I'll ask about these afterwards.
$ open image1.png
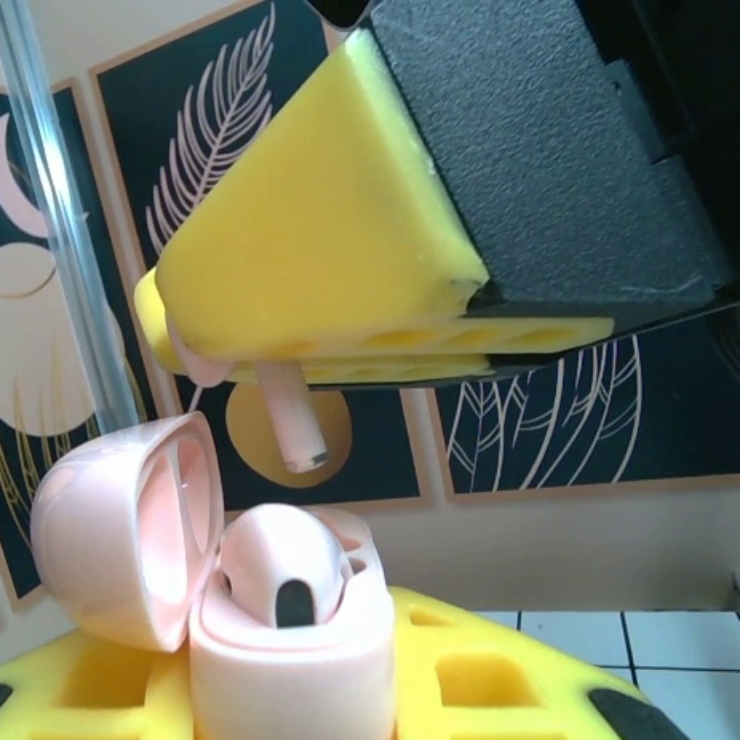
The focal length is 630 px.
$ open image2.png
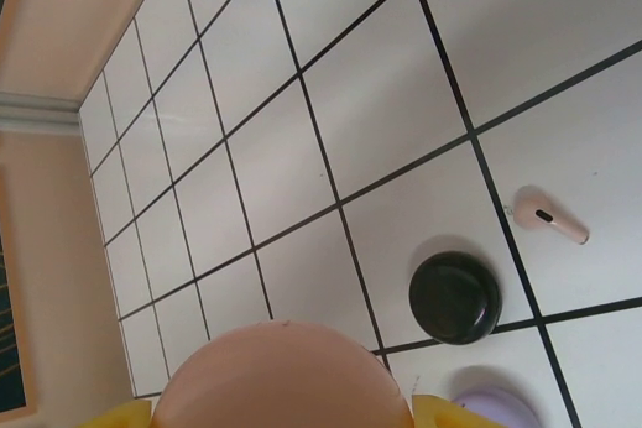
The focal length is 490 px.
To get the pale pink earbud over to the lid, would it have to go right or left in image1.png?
Left.
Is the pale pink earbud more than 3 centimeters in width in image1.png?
No.
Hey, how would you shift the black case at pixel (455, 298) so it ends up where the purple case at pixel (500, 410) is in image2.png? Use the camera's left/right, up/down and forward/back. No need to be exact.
2 centimeters right, then 5 centimeters down, then 1 centimeter back.
